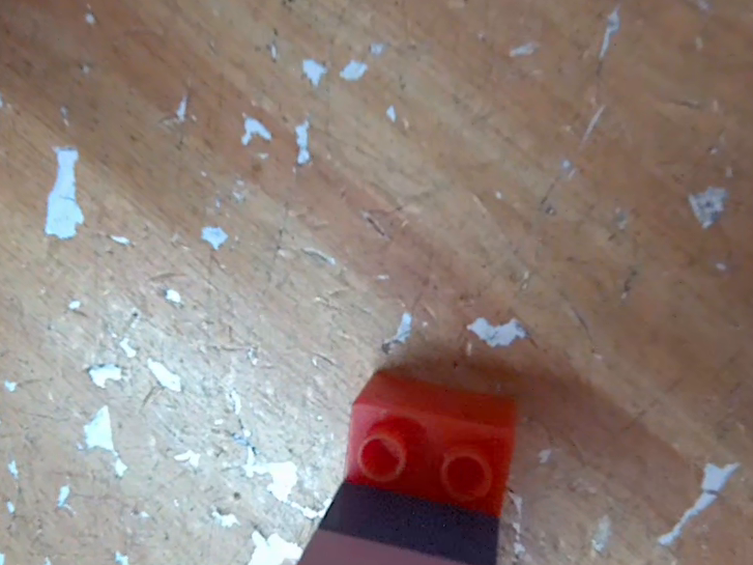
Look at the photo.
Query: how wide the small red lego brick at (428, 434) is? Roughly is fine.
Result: Best guess: 2 cm.
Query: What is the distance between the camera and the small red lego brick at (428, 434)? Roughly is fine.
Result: It's 13 cm away.
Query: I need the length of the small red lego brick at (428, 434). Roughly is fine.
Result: Maybe 3 cm.
